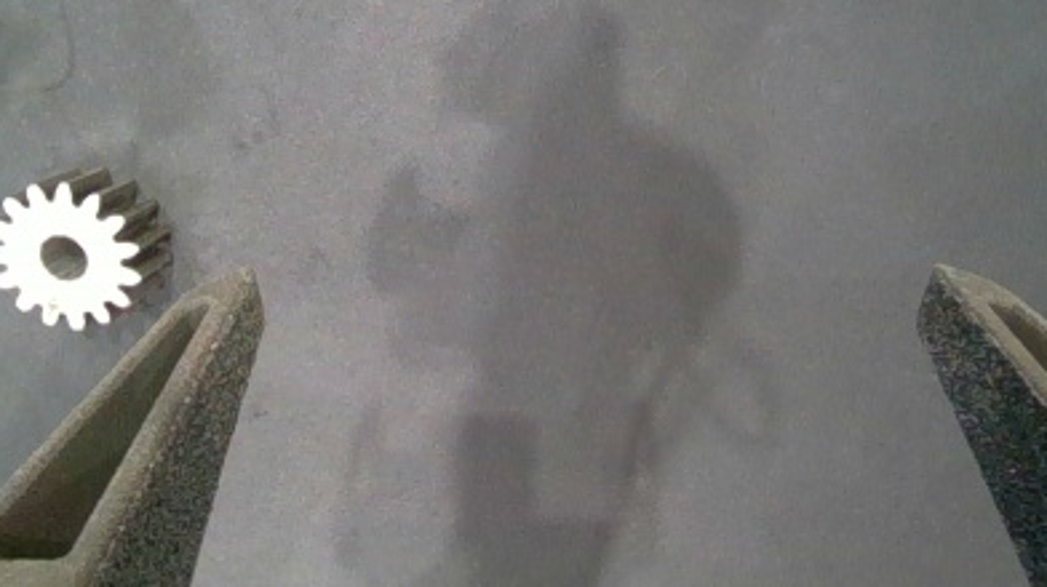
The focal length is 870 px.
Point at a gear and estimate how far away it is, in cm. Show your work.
Position in the image: (81, 252)
Edge pixels: (16, 304), (135, 185)
Span in pixels = √((135 - 16)² + (304 - 185)²) = 168 px
Real span ≈ 5.6 cm
Depth = focal length · real span / span in pixels = 870 · 5.6 / 168 = 29.0 cm
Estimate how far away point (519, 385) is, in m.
0.330
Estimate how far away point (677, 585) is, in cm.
36.0
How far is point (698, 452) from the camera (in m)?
0.339
